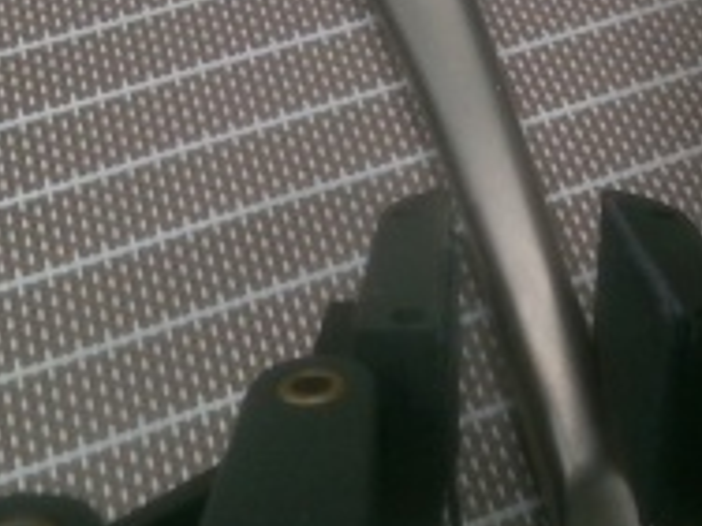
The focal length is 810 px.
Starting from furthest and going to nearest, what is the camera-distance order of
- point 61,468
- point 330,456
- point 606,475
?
point 61,468 > point 606,475 > point 330,456

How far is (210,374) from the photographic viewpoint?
4.39 inches

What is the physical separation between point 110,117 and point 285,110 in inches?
1.02

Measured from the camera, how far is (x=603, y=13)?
123 mm

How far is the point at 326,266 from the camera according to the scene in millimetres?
114

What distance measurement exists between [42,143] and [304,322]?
1.88 inches

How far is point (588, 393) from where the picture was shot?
3.46 inches

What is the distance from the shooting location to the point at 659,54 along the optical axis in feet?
0.393

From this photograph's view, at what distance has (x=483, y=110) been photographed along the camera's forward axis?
0.115 metres

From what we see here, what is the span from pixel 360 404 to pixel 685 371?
2.9cm

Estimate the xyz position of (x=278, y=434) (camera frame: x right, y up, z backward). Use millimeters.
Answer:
(-5, -13, -65)

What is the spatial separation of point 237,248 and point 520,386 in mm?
46

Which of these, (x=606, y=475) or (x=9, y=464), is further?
(x=9, y=464)

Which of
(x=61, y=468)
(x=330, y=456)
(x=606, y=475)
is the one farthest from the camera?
(x=61, y=468)

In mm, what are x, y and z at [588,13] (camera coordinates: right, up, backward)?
(38, 40, -123)

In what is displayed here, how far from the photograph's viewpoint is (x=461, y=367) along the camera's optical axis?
93 mm

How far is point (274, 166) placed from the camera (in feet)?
0.393

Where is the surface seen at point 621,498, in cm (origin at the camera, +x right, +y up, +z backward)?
(2.9, -2.5, -8.4)

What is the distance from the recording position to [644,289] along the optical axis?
7.7cm

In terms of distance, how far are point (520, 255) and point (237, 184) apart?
0.046 meters

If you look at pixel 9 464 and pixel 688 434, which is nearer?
pixel 688 434

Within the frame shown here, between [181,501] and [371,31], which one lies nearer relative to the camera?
[181,501]

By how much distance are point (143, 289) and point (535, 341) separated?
5.5cm
